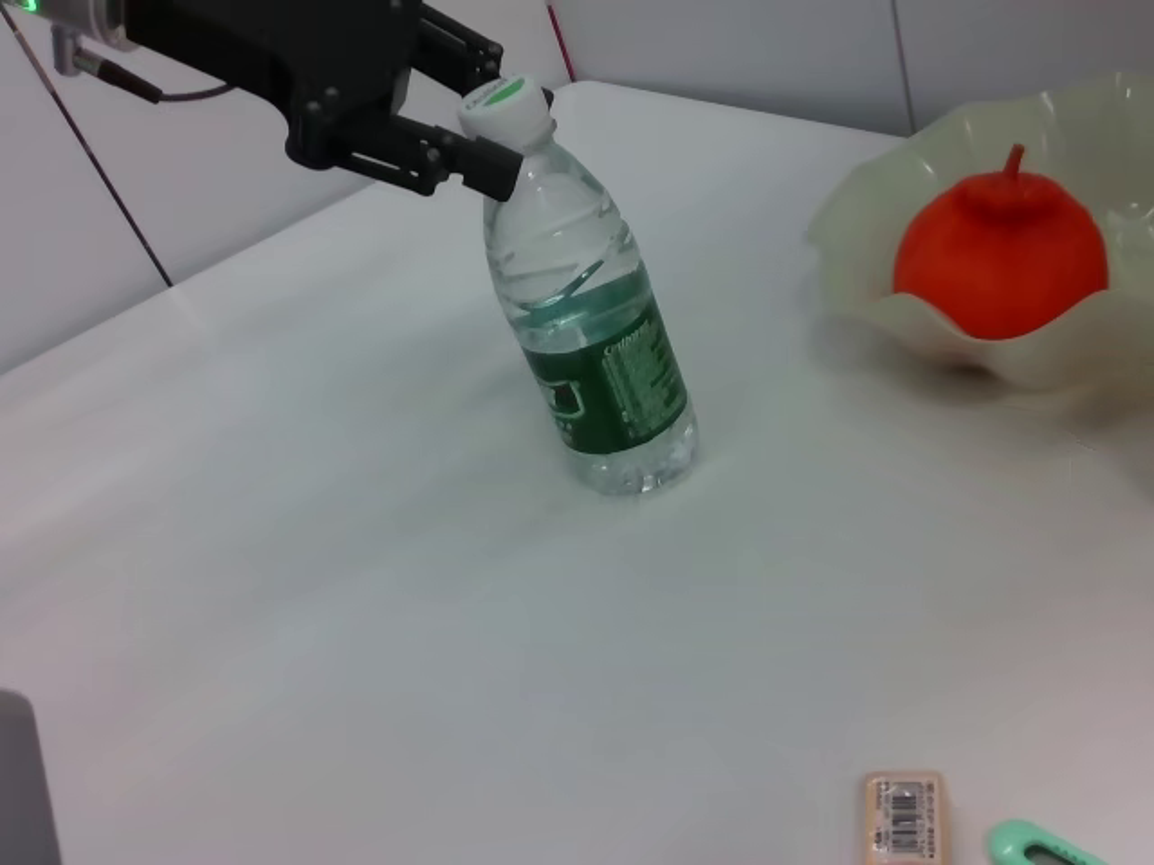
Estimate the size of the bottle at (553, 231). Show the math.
Real size ≈ 17.7 cm
Endpoints: (499, 81), (646, 490)
Apparent size = sqrt((646 - 499)^2 + (490 - 81)^2) = 435 px
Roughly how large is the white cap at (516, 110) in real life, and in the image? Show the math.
Real size ≈ 3.1 cm
Endpoints: (468, 134), (544, 97)
Apparent size = sqrt((544 - 468)^2 + (134 - 97)^2) = 85 px
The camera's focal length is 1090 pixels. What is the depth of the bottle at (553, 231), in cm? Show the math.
Depth = focal length * real size / apparent size = 1090 * 17.7 / 435 = 44.4 cm
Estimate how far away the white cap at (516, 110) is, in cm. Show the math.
Depth = focal length * real size / apparent size = 1090 * 3.1 / 85 = 39.8 cm
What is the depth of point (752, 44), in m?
0.782
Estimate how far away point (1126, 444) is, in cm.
40.6
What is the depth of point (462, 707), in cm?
40.5
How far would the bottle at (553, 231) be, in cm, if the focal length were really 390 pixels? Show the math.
Depth = focal length * real size / apparent size = 390 * 17.7 / 435 = 15.9 cm
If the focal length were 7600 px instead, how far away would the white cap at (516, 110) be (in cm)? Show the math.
Depth = focal length * real size / apparent size = 7600 * 3.1 / 85 = 277.2 cm
